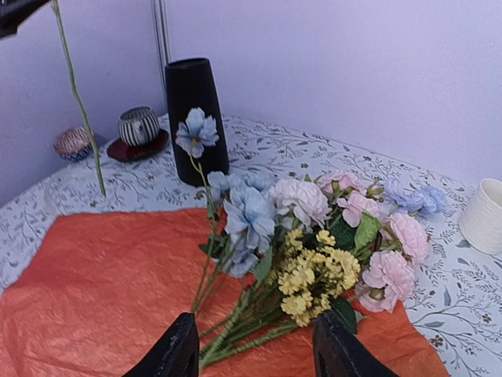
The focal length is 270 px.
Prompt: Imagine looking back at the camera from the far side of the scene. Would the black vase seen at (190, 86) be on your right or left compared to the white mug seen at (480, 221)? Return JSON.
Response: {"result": "right"}

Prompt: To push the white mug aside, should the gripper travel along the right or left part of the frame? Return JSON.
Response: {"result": "right"}

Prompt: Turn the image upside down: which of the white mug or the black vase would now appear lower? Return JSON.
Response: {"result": "the black vase"}

